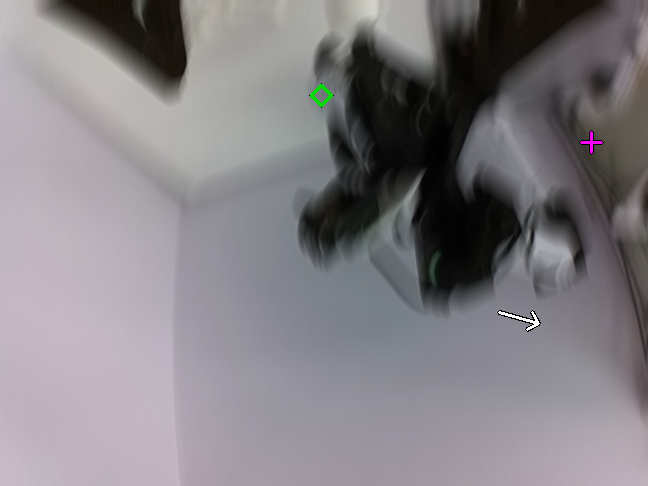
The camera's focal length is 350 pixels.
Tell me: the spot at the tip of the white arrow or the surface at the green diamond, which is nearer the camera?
The surface at the green diamond.
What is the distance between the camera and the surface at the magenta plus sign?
Around 72 centimetres.
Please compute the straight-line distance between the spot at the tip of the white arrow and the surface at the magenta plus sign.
Around 54 centimetres.
